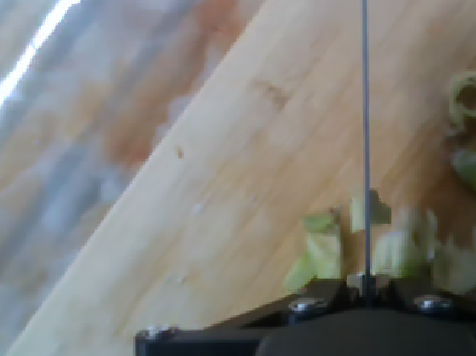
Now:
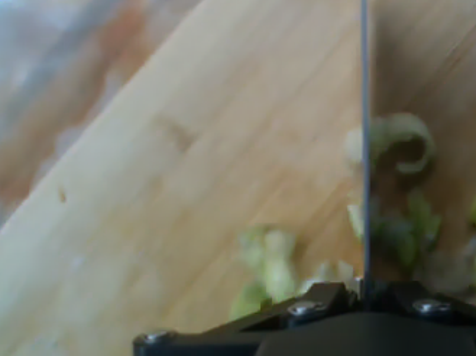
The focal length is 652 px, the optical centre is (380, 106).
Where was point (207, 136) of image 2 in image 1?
[299, 94]
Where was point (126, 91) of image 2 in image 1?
[226, 60]
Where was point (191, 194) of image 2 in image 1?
[289, 147]
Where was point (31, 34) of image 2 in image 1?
[138, 17]
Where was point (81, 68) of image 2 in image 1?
[184, 44]
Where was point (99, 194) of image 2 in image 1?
[209, 152]
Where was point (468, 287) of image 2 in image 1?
out of view
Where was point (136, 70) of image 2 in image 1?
[231, 42]
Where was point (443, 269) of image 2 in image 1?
out of view
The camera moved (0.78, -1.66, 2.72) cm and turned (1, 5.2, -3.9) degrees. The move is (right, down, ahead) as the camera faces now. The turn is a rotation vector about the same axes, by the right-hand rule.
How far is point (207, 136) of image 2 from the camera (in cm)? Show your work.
Same point in image 1: (299, 94)
Lens distortion: small
With the camera's turn undone = (299, 94) rotated by (-1, -5.2, 3.9) degrees = (239, 98)
Shift in y = 98 - 136 = -38 px
Pixels from centre = 98 - 106 = -8 px
Depth = (focal length × move down - pixels from centre × move ahead) / shift = (652 × (-1.66) - (-8) × 2.72) / (-38) = (-1082.32 - (-21.76)) / (-38) = -1060.56 / (-38) = 27.9 cm
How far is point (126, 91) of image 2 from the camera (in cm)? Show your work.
Same point in image 1: (226, 60)
Lens distortion: small
With the camera's turn undone = (226, 60) rotated by (-1, -5.2, 3.9) degrees = (165, 58)
Shift in x = 165 - 126 = 39 px
Pixels from centre = 165 - 380 = -215 px
Depth = (focal length × move right - pixels from centre × move ahead) / shift = (652 × 0.78 - (-215) × 2.72) / 39 = (508.56 - (-584.8)) / 39 = 1093.36 / 39 = 28.0 cm
